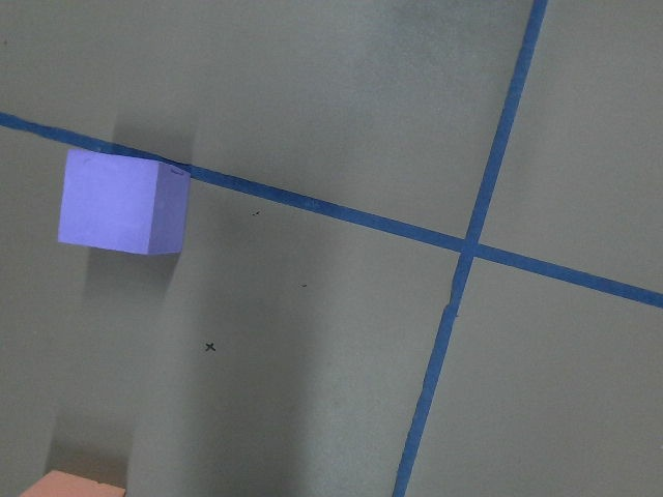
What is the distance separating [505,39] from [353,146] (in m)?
0.134

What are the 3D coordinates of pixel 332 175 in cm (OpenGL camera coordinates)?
(-0.1, 5.3, -35.4)

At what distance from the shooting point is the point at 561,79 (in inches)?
13.68

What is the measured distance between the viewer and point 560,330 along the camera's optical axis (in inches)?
13.84

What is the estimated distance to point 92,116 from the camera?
359 mm

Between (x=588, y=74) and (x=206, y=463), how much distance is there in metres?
0.404

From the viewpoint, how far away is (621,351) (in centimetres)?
35.1

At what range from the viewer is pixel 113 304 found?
1.186 ft

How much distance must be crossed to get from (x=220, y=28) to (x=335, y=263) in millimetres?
194

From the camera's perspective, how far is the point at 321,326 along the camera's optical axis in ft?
1.171

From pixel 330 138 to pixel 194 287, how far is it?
151 mm

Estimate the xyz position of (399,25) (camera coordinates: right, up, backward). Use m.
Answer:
(0.049, 0.162, -0.350)

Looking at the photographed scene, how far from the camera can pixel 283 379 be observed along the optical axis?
359 millimetres

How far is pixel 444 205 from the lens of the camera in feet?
1.155

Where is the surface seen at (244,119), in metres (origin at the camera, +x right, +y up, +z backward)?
(-0.065, 0.095, -0.355)

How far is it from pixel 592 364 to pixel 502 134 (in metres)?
0.182

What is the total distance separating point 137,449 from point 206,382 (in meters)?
0.075

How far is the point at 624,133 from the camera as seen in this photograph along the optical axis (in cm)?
34.7
